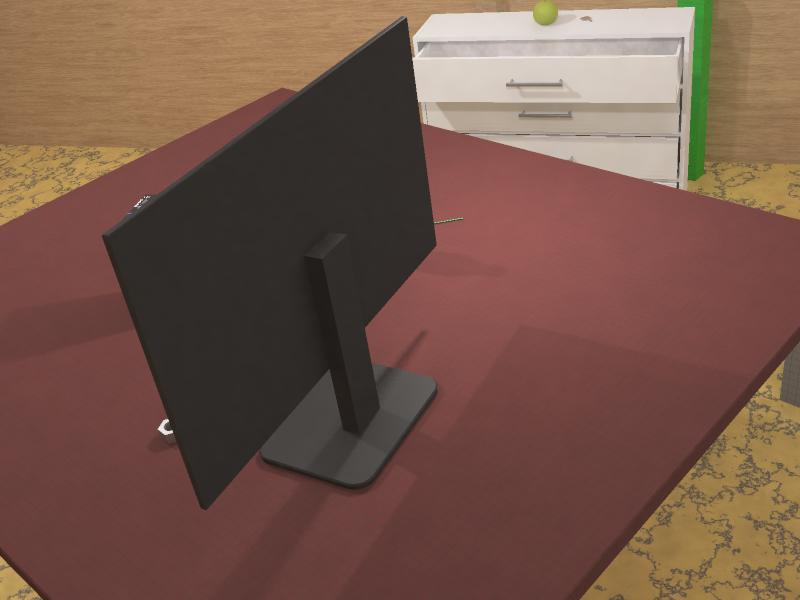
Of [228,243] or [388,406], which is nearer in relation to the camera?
[228,243]

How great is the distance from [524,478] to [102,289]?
33.84 inches

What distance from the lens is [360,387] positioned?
119.7 cm

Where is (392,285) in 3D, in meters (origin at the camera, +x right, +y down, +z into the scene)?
(-0.010, -0.020, 1.282)

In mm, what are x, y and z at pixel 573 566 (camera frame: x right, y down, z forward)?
(187, 287, 1014)

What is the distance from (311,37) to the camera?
376.4 centimetres

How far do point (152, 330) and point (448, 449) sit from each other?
1.490ft

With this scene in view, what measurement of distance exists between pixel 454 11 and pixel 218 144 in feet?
5.679

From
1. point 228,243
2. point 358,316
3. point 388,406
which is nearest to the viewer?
point 228,243

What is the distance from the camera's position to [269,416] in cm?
107.5

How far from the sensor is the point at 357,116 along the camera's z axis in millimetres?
1129

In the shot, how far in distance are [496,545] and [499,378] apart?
0.291m

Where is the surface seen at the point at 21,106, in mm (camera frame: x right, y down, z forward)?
(-1794, -917, 4458)

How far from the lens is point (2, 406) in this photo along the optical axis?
4.548 feet

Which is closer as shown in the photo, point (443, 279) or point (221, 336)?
point (221, 336)

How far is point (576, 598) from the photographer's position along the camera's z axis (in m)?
1.004

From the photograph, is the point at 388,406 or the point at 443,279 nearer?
the point at 388,406

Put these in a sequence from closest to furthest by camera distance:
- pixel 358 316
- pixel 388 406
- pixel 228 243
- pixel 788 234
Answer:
pixel 228 243
pixel 358 316
pixel 388 406
pixel 788 234

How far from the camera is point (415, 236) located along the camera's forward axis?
1317 mm

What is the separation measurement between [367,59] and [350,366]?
373mm

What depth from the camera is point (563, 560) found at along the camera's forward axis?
1022 mm

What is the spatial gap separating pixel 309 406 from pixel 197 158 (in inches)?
36.36

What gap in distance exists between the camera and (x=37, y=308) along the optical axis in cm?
160.1
